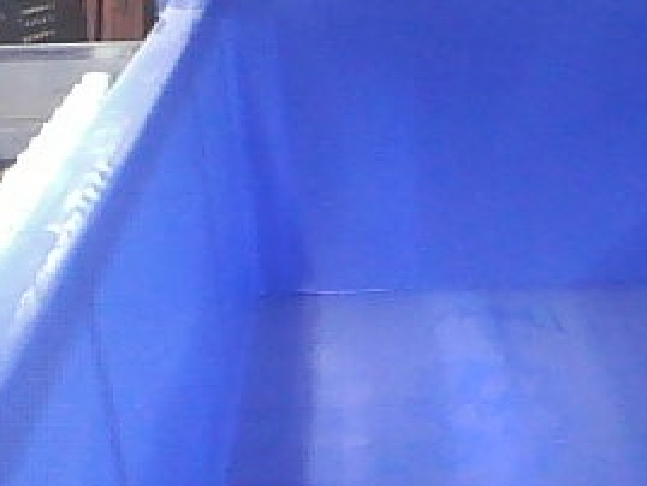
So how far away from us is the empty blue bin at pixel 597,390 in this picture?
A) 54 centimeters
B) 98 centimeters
A)
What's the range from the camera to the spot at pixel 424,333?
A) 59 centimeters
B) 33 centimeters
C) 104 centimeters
A)
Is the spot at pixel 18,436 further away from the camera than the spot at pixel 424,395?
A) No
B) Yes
A)
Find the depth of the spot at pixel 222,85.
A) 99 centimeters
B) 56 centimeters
B)
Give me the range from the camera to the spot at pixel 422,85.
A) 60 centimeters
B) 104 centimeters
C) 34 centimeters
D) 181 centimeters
A)
